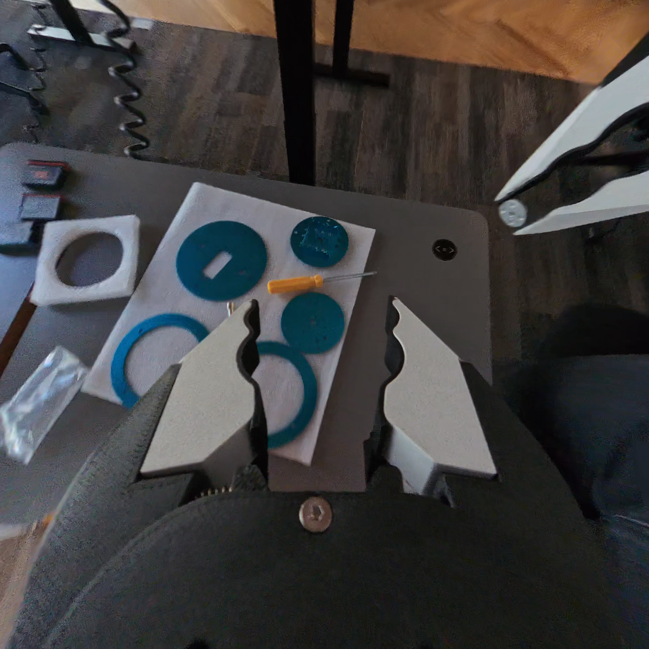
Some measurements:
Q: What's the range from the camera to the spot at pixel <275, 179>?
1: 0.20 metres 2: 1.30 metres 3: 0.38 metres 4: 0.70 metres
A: 2
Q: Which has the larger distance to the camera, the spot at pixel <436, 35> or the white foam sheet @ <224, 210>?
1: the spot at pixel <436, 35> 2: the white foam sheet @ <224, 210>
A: 1
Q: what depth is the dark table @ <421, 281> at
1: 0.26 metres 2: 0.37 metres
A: 2
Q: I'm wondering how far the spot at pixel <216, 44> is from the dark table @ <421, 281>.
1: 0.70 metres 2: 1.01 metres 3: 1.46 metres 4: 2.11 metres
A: 4
